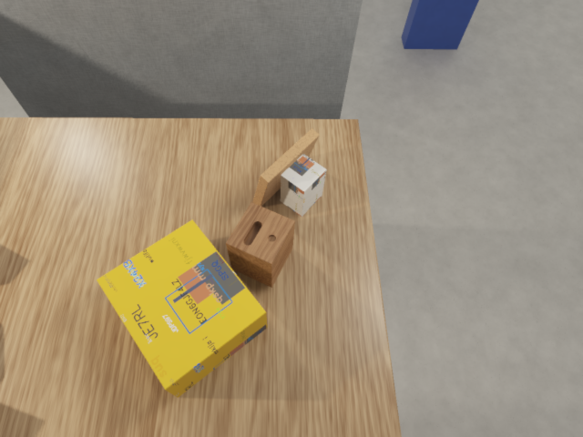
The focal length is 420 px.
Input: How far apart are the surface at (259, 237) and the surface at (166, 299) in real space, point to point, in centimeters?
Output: 13
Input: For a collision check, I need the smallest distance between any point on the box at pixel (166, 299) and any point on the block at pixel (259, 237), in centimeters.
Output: 1
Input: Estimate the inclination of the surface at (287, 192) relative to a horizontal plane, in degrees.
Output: 90
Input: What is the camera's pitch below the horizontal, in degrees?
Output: 60
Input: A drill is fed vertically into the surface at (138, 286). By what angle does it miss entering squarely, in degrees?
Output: 0
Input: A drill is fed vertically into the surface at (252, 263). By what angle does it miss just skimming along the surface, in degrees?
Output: 0
